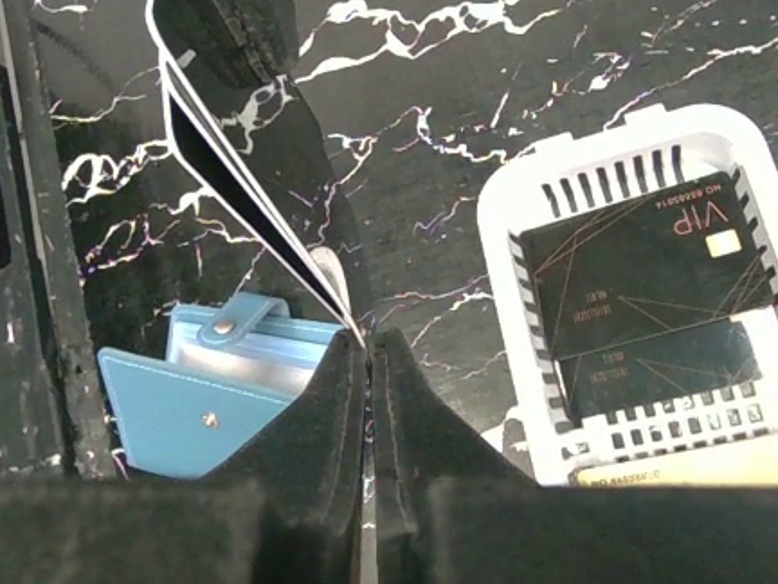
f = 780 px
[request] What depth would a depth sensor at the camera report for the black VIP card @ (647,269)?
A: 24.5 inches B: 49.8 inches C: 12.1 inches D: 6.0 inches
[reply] C
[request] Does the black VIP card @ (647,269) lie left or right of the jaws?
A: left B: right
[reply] B
